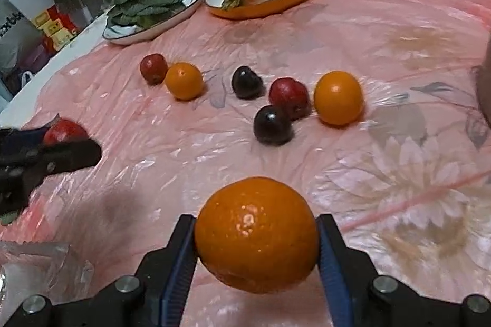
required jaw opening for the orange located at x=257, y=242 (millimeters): 41
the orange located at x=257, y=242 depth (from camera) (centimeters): 9
